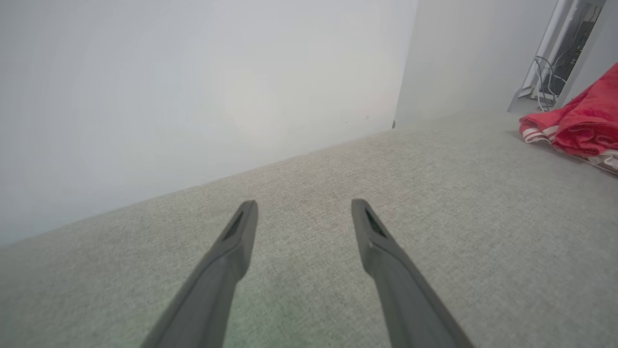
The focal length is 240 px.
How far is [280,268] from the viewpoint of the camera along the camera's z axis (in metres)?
0.150

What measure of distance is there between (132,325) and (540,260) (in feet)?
0.820

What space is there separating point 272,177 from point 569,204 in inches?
10.48

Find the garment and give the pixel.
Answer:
(577,123)

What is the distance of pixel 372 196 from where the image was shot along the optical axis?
205 mm

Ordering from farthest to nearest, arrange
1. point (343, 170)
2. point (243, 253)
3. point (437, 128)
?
1. point (437, 128)
2. point (343, 170)
3. point (243, 253)

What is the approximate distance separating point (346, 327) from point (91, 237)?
207mm

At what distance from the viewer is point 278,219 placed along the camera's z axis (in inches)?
7.38

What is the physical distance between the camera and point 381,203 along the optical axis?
0.197m

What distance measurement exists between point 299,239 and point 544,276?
15.5 centimetres

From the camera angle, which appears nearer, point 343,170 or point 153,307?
point 153,307

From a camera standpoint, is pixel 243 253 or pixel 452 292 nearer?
pixel 243 253

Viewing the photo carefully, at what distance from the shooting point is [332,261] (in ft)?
0.502

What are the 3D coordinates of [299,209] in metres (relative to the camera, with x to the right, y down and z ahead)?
(-0.006, 0.034, 0.197)

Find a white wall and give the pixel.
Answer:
[193,87]

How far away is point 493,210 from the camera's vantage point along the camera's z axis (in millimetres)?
185

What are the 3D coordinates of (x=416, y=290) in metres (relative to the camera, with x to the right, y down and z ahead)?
(0.030, 0.034, 0.065)

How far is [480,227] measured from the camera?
171 mm

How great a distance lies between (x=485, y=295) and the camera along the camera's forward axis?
13.0cm
